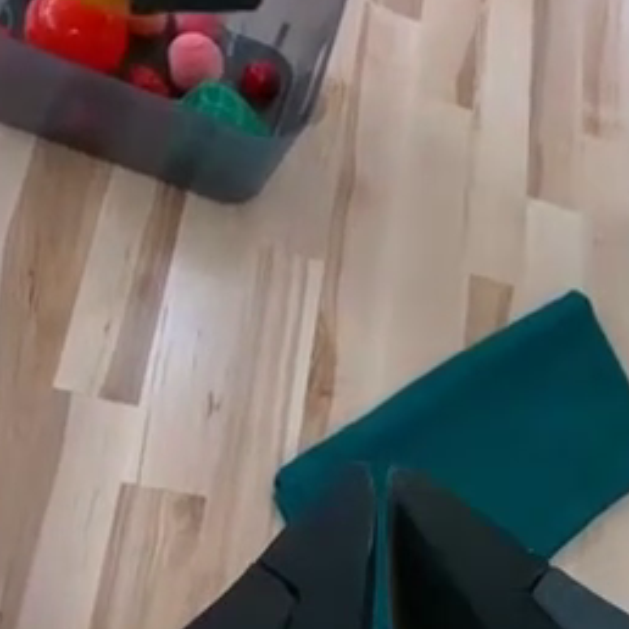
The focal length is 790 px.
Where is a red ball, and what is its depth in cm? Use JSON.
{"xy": [79, 32], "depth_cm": 42.5}
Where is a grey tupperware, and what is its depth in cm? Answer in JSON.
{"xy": [40, 93], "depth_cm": 40.4}
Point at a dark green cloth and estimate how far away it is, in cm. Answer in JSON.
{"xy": [522, 430], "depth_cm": 46.6}
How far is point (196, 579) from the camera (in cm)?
39.4
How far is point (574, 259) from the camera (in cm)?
53.2
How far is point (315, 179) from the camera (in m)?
0.491
